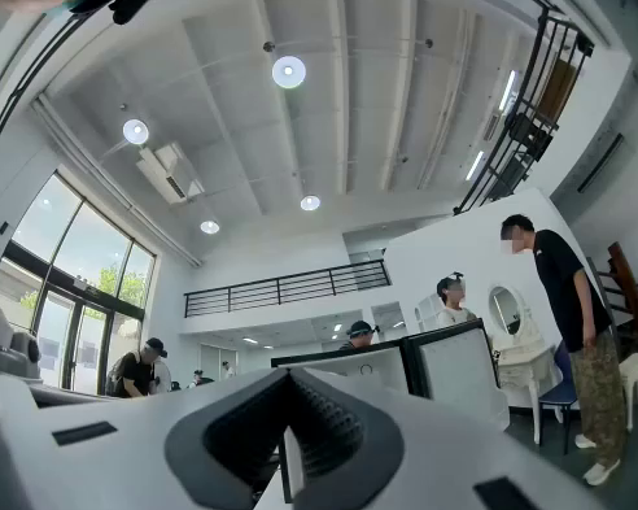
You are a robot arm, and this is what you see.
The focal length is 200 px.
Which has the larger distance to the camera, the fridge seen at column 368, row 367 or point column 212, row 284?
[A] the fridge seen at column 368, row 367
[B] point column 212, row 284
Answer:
[B] point column 212, row 284
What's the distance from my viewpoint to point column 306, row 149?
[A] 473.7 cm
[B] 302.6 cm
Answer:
[A] 473.7 cm
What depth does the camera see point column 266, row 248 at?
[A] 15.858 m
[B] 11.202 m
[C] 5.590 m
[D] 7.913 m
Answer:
[C] 5.590 m
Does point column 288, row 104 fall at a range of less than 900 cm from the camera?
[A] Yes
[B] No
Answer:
[A] Yes
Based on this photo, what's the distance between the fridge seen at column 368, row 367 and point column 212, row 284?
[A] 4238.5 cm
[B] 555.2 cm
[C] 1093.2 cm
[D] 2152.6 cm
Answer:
[B] 555.2 cm
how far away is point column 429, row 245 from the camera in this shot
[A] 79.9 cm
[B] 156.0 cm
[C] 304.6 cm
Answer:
[C] 304.6 cm
